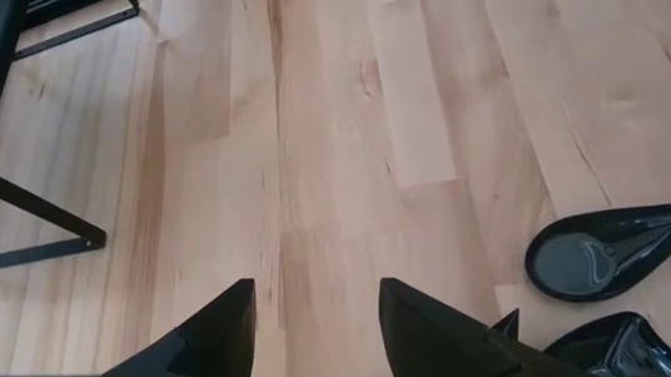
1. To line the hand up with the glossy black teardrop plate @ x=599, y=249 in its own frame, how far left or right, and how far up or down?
Right 17.1 cm; down 3.4 cm.
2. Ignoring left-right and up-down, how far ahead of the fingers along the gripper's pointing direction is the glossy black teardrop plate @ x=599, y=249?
11.7 cm.
